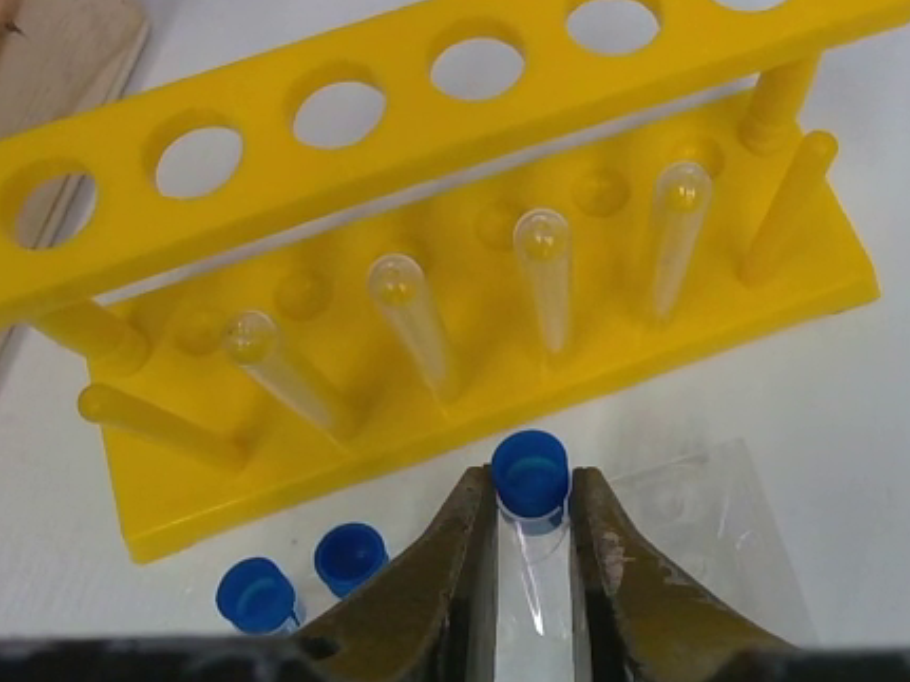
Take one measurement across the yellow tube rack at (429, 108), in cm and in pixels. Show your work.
Actual span ≈ 11.2 cm
Edge pixels: (364, 21), (499, 428)
Apparent span = √((499 − 364)² + (428 − 21)²) = 429 px
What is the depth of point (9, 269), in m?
0.167
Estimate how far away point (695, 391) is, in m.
0.249
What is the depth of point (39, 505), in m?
0.244
